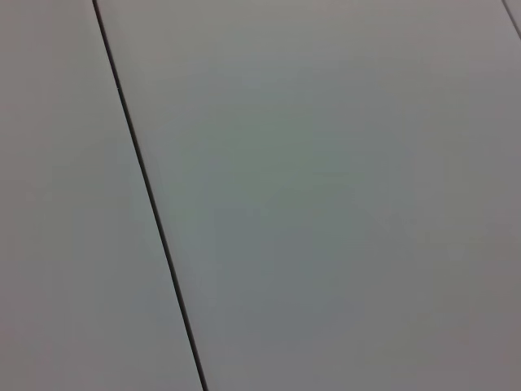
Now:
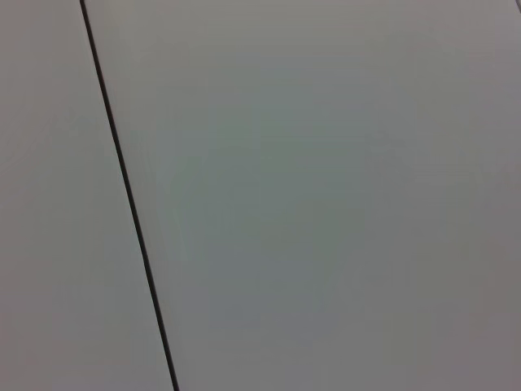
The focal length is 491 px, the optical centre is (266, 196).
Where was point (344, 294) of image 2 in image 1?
[363, 301]
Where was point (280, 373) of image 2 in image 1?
[306, 379]
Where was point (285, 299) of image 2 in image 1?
[307, 308]
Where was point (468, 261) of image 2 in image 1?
[480, 266]
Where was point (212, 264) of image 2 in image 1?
[237, 277]
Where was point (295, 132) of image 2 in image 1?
[308, 150]
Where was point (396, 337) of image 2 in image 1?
[415, 341]
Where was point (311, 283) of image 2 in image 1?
[331, 292]
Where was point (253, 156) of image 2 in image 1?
[270, 174]
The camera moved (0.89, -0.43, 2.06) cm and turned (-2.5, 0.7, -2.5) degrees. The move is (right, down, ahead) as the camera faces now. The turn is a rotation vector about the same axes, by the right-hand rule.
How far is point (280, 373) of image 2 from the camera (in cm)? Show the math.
In image 1: (306, 379)
Lens distortion: small
Without the rotation = (306, 379) rotated by (2.5, -0.7, 2.5) degrees = (292, 356)
Shift in y = 356 - 373 = -17 px
Pixels from centre = 356 - 196 = 160 px
Depth = (focal length * move down - pixels from centre * move ahead) / shift = (491 * (-0.43) - 160 * 2.06) / (-17) = (-211.13 - 329.6) / (-17) = -540.73 / (-17) = 31.8 cm
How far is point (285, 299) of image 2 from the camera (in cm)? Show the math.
In image 1: (307, 308)
Lens distortion: small
Without the rotation = (307, 308) rotated by (2.5, -0.7, 2.5) degrees = (296, 287)
Shift in y = 287 - 299 = -12 px
Pixels from centre = 287 - 196 = 91 px
Depth = (focal length * move down - pixels from centre * move ahead) / shift = (491 * (-0.43) - 91 * 2.06) / (-12) = (-211.13 - 187.46) / (-12) = -398.59 / (-12) = 33.2 cm
